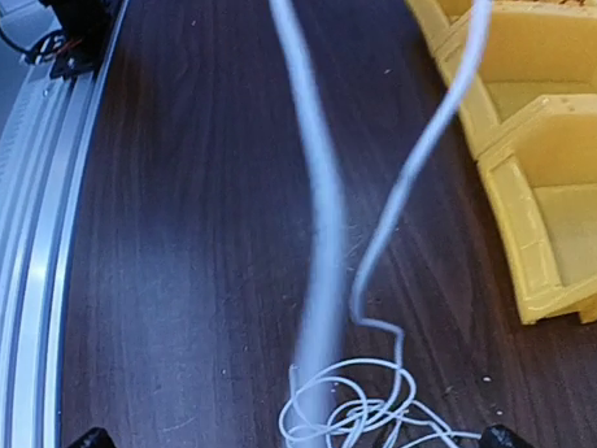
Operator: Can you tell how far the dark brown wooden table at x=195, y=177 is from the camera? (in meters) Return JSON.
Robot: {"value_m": 0.342}
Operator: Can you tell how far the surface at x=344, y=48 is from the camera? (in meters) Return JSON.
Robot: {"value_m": 0.415}
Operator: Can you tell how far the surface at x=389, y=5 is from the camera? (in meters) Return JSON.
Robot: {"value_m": 0.456}
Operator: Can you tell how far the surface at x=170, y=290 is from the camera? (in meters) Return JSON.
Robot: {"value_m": 0.290}
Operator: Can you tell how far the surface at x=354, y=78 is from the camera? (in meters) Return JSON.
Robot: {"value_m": 0.388}
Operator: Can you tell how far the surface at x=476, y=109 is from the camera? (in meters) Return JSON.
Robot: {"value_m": 0.298}
